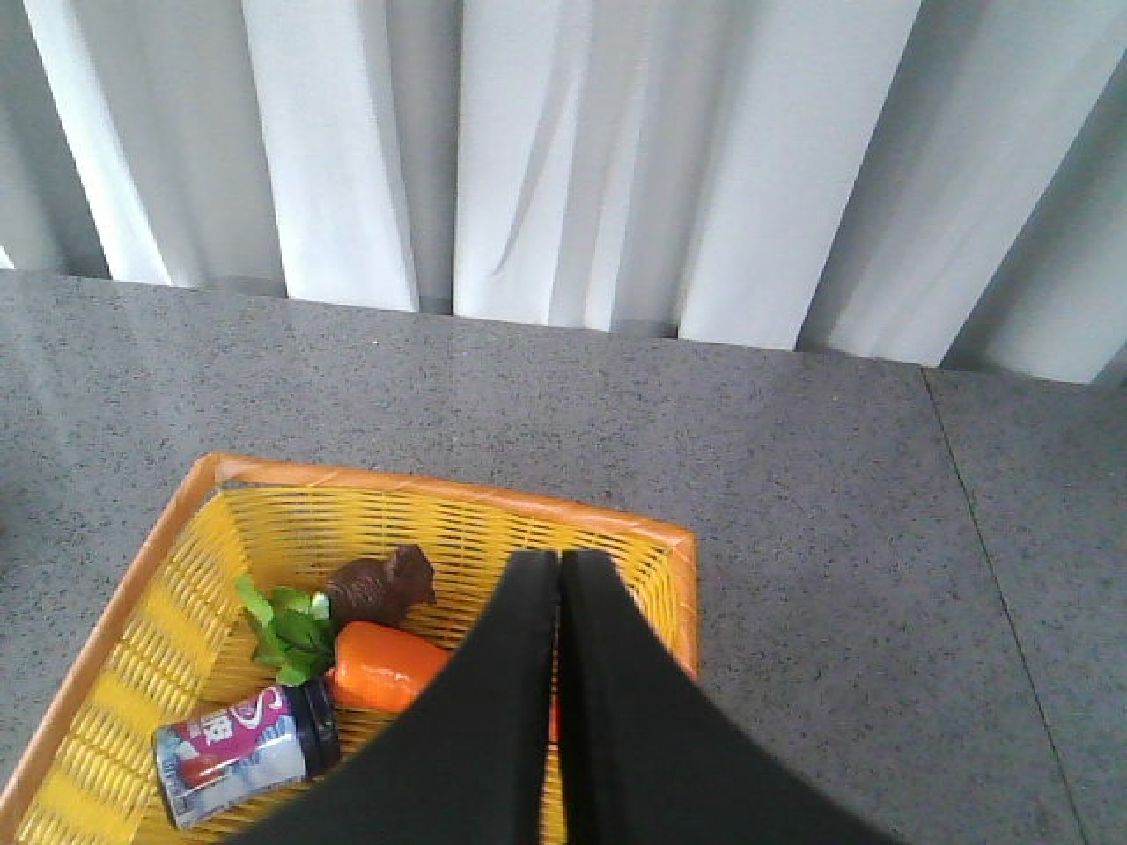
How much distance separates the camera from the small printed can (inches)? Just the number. 16.1
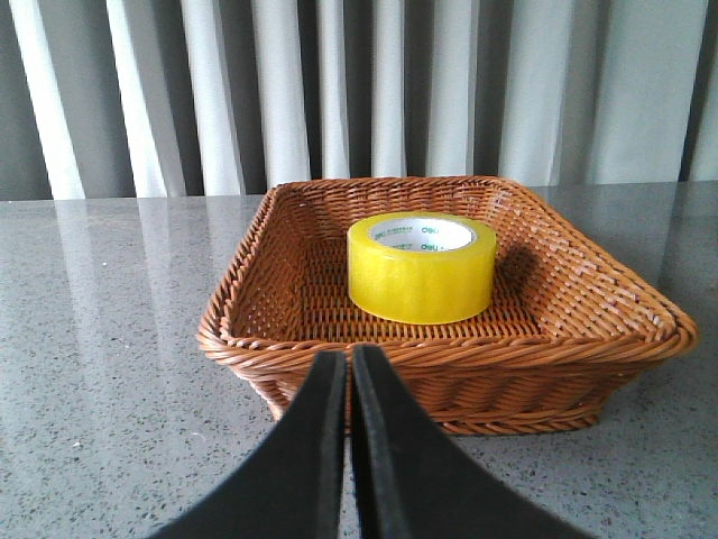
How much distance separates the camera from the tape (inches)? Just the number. 14.6
